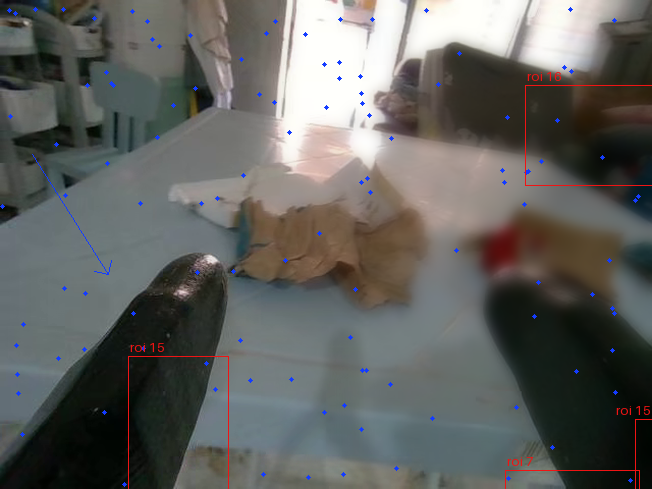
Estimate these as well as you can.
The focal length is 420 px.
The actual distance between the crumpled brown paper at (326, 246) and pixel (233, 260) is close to 2.8 inches.
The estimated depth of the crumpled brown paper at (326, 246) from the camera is 12.8 inches.
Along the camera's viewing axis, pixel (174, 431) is 2.8 inches out.
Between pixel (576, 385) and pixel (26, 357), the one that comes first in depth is pixel (576, 385).
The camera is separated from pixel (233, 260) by 12.6 inches.
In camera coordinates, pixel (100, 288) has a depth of 10.4 inches.
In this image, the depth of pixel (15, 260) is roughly 10.9 inches.
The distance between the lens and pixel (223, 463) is 36.1 inches.
